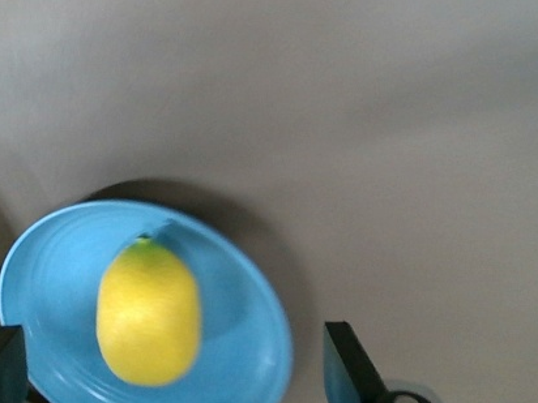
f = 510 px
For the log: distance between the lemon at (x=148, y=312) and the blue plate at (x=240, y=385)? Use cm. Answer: ~10cm
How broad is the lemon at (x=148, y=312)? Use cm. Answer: Just about 6cm.
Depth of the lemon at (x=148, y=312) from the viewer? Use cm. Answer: It's about 29cm away.
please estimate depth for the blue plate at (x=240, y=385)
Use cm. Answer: I'd estimate 34cm.
